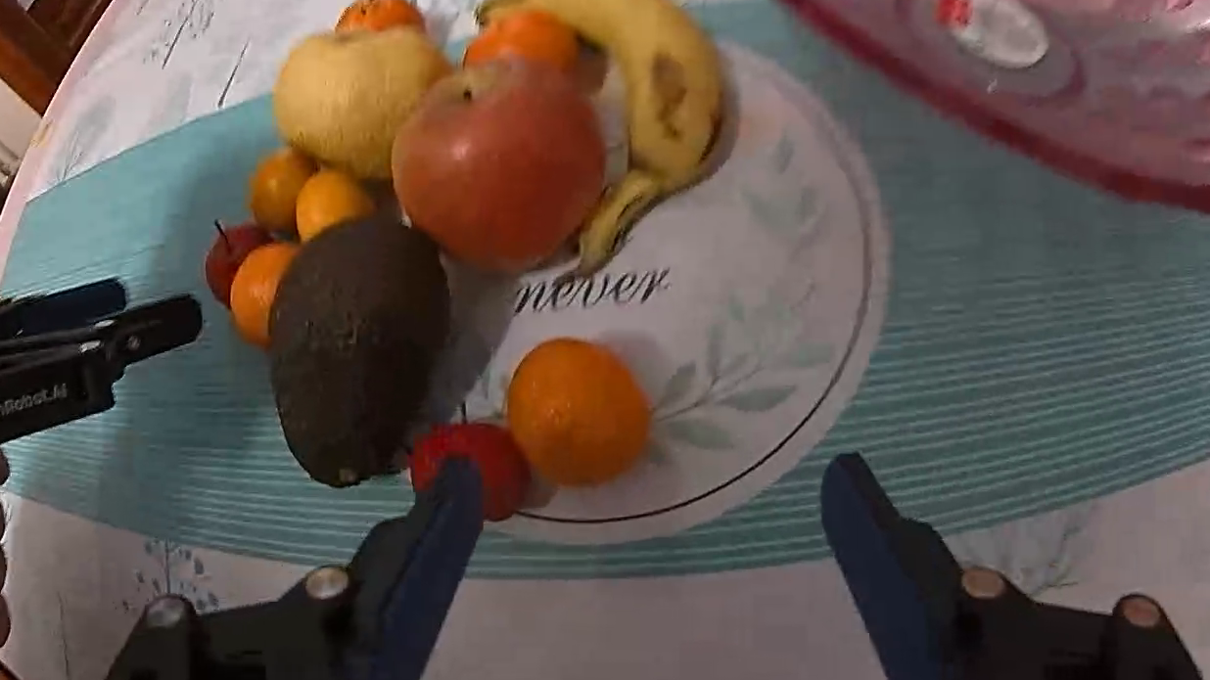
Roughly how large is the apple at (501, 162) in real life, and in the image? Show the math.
Real size ≈ 6.3 cm
Endpoints: (438, 244), (568, 76)
Size in the image = sqrt((568 - 438)^2 + (244 - 76)^2) = 212 px
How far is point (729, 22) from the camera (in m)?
0.240
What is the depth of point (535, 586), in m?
0.164
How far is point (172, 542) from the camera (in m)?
0.175
